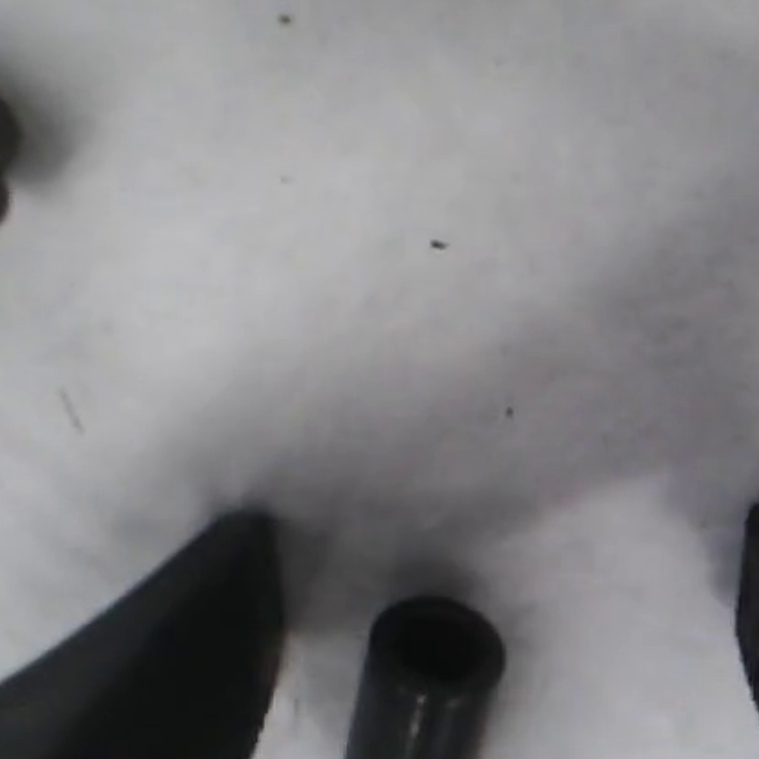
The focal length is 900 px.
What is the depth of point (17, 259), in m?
0.11
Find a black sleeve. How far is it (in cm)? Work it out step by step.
Pixel: (433, 692)
Opposite edges: (359, 692), (485, 720)
Size in the image = sqrt((485 - 359)**2 + (720 - 692)**2) = 129 px
Physical size ~ 1.7 cm
Depth = focal length * physical size / size in the image = 900 * 1.7 / 129 = 11.9 cm
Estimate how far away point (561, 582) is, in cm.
13.6
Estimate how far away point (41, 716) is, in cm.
7.1
